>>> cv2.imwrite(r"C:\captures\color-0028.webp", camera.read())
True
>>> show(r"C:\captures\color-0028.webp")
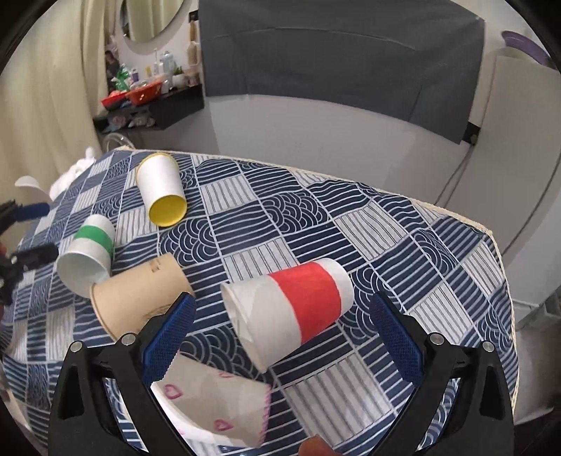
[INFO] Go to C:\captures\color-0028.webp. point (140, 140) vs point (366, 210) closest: point (366, 210)
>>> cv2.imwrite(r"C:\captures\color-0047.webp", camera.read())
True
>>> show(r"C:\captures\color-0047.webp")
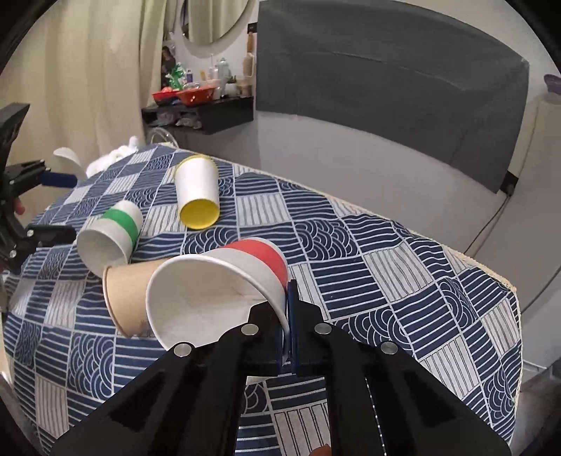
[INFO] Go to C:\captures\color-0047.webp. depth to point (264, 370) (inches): 2.6
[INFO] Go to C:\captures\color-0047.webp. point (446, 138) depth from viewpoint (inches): 21.3
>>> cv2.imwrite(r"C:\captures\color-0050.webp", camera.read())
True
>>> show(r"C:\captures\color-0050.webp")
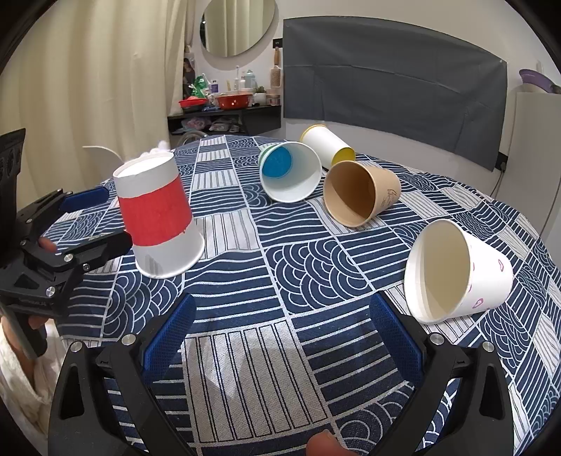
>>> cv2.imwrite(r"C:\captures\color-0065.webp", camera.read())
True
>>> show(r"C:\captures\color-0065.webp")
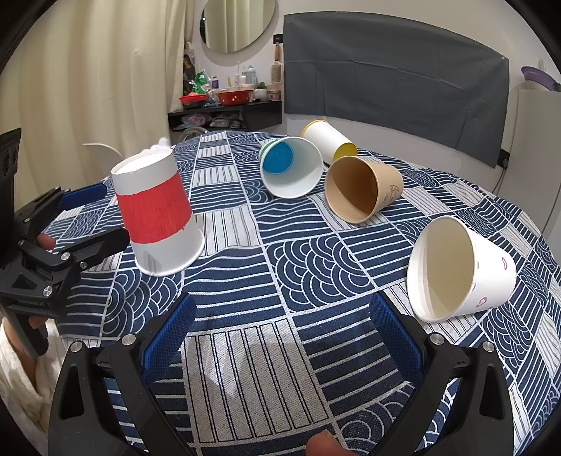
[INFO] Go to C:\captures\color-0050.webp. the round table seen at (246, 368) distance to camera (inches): 4.3
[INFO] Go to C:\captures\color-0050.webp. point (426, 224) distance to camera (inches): 9.3
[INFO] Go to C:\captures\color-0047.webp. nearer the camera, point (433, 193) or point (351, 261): point (351, 261)
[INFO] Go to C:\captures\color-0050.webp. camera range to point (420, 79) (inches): 24.1
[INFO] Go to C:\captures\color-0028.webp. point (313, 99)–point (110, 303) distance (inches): 34.4
